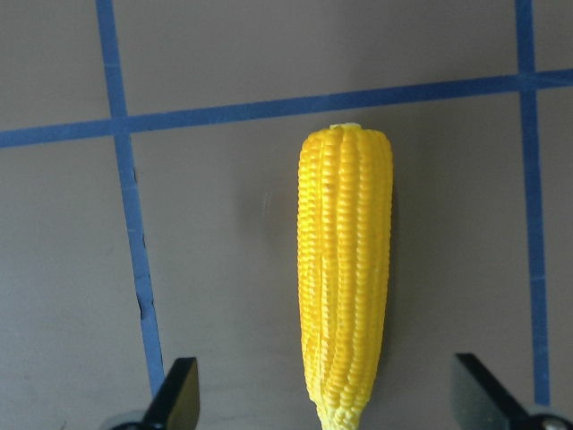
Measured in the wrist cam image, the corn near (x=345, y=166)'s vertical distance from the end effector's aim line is 7.7 centimetres up.
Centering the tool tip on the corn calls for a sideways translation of 1.5 centimetres right.
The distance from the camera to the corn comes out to 20.3 centimetres.
